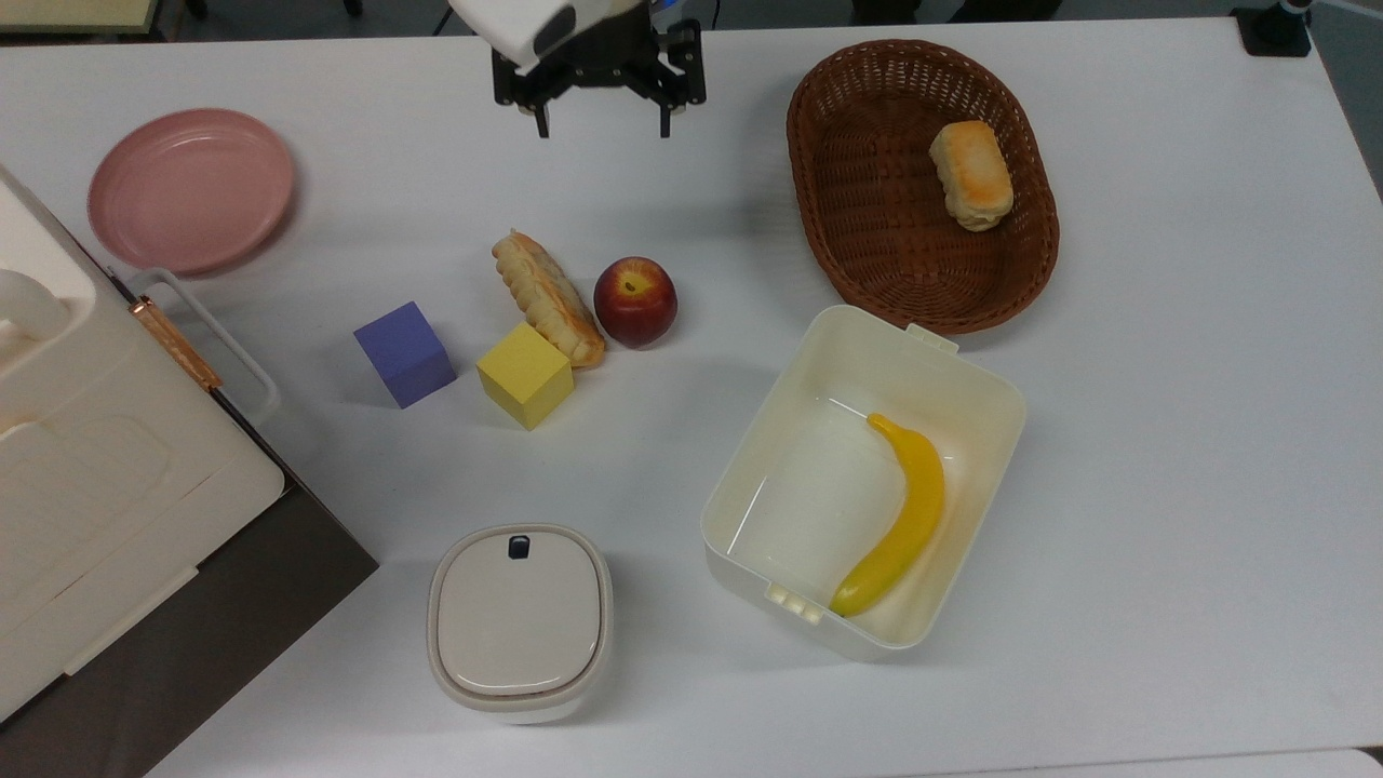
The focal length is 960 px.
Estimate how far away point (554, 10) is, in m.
0.540
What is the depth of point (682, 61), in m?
0.659
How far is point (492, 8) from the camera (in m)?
0.543
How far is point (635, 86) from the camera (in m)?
0.677
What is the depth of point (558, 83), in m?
0.671
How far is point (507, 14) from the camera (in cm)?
54.1
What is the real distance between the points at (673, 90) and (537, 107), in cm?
10.0
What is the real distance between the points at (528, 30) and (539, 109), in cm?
17.3
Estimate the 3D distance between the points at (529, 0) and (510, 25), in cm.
1.8
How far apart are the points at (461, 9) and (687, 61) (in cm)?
16.7
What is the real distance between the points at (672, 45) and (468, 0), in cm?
15.8
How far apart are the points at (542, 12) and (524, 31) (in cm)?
1.5
